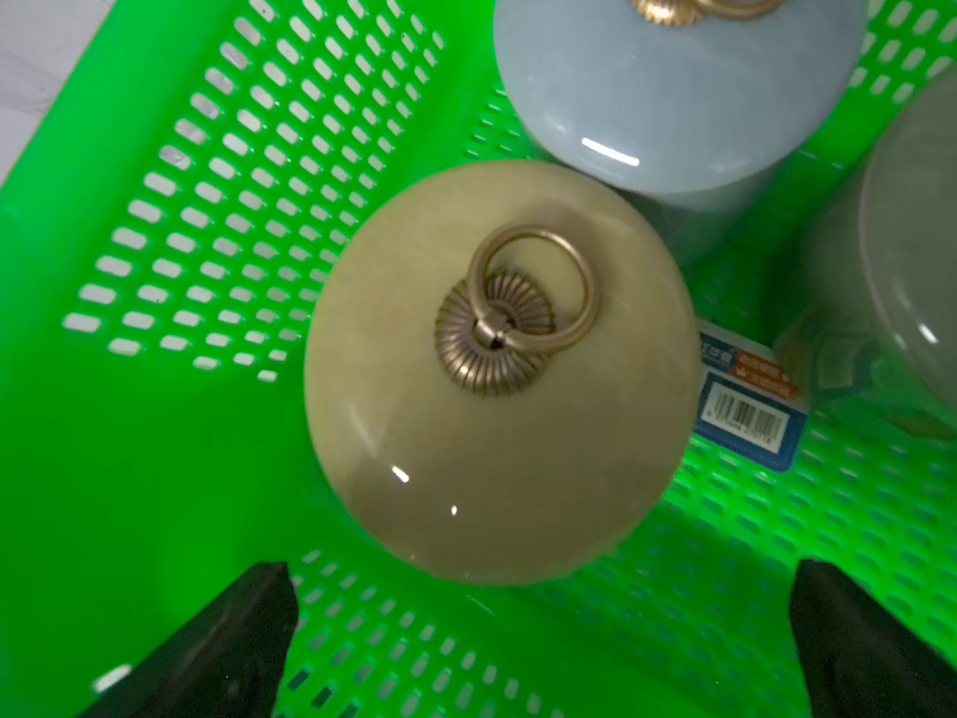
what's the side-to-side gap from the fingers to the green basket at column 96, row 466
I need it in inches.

left 4.0 in

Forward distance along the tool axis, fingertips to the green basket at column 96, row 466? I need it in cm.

roughly 2.8 cm

